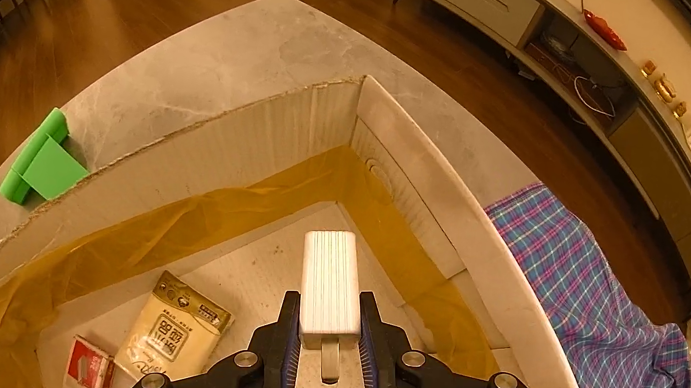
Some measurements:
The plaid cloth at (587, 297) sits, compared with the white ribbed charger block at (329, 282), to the right in the photo.
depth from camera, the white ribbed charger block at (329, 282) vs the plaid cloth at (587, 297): closer
